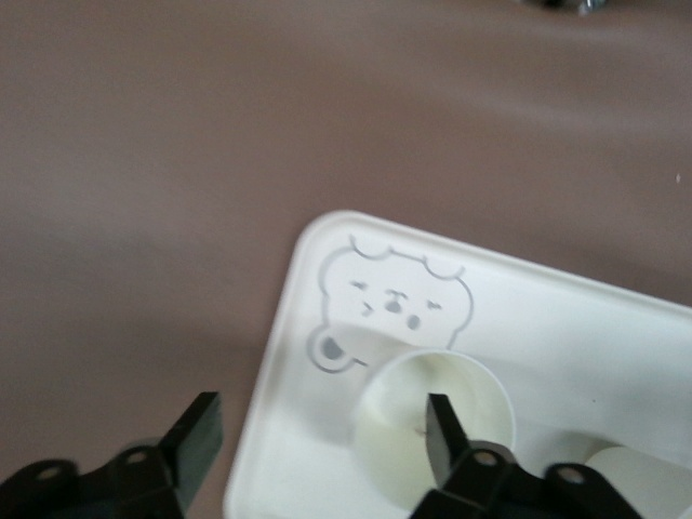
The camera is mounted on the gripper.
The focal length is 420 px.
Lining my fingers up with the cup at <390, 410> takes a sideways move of 37 millimeters right.
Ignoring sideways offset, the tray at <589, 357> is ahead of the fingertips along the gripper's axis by 112 millimeters.
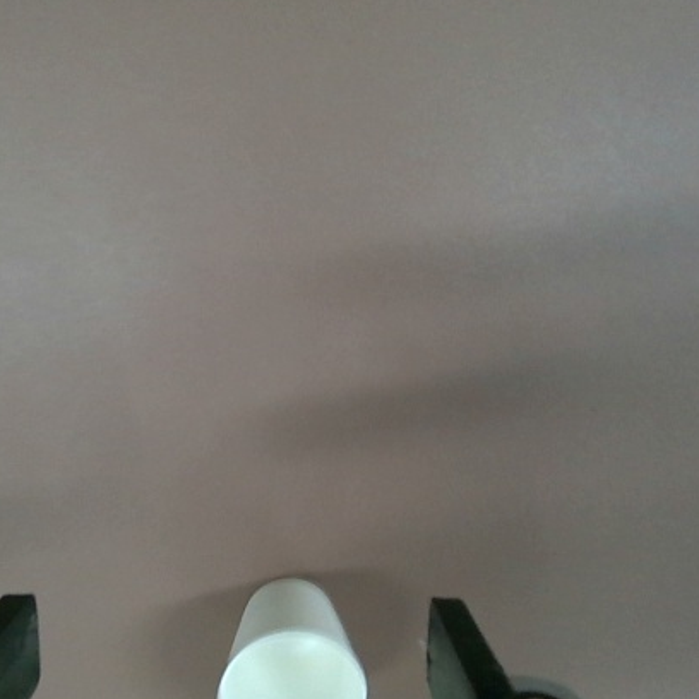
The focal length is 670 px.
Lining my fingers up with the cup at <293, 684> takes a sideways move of 20 millimeters right.
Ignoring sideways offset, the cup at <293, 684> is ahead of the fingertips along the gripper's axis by 172 millimeters.
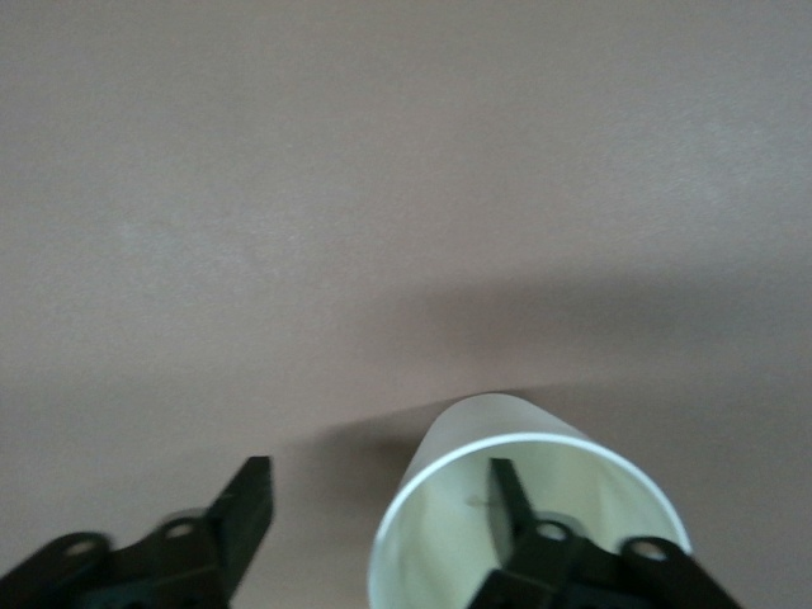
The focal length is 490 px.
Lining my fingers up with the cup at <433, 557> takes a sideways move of 19 millimeters right.
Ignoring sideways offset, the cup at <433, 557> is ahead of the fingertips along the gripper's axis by 10 millimeters.
